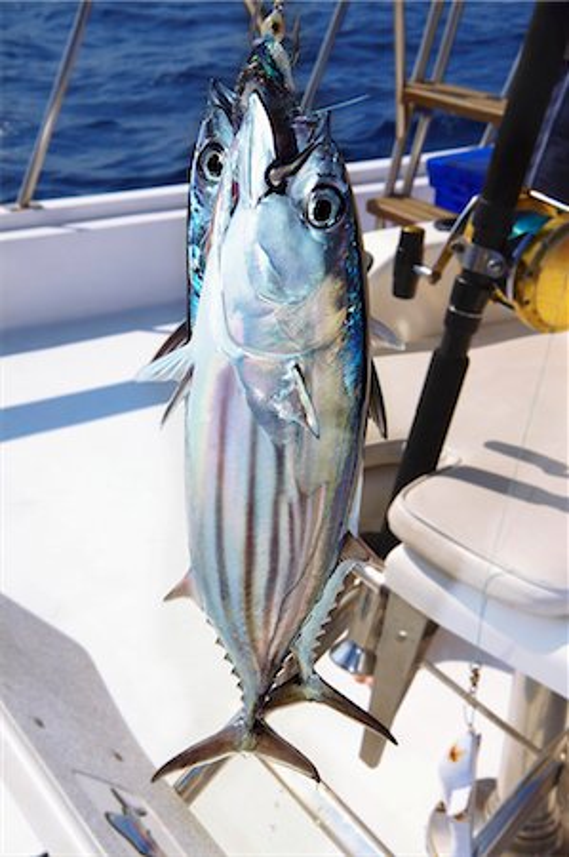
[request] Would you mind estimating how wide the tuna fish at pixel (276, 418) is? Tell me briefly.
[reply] In reality, the tuna fish at pixel (276, 418) is 15.2cm wide.
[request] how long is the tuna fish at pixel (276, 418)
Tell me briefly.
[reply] Physically, the tuna fish at pixel (276, 418) is about 45.0cm in length.
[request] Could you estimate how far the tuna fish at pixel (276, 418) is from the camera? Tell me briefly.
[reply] The tuna fish at pixel (276, 418) lies at roughly 105.3cm from the camera.
